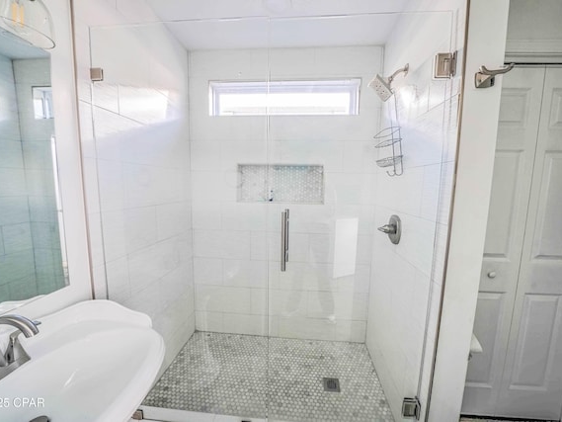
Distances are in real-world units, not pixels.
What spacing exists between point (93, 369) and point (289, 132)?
170 centimetres

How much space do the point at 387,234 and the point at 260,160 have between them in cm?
112

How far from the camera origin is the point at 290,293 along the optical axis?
1.95 metres

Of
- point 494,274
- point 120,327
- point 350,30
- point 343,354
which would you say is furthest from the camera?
point 343,354

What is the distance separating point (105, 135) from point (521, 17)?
2102 mm

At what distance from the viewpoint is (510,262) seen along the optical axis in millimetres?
1185

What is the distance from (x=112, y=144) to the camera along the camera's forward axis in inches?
47.6

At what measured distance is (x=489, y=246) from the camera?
3.90 feet

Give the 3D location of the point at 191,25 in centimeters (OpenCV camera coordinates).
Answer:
(-57, -120, 150)

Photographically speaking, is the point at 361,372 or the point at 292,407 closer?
the point at 292,407

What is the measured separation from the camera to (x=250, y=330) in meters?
2.00

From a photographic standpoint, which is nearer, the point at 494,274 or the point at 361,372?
the point at 494,274

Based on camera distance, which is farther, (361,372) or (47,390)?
(361,372)

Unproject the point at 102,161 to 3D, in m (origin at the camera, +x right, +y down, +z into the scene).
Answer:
(-0.87, -0.24, 1.16)

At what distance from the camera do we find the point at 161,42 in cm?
150

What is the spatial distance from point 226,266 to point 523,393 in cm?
209

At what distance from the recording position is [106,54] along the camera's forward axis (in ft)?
3.77

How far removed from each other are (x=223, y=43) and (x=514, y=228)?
217cm

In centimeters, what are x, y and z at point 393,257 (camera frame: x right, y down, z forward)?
(74, 30, 146)

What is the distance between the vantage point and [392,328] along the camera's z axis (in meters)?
1.44

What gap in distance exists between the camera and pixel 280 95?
178 centimetres

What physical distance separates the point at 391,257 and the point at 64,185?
5.83 ft

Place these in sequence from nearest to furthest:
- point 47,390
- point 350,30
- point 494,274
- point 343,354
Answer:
point 47,390
point 494,274
point 350,30
point 343,354
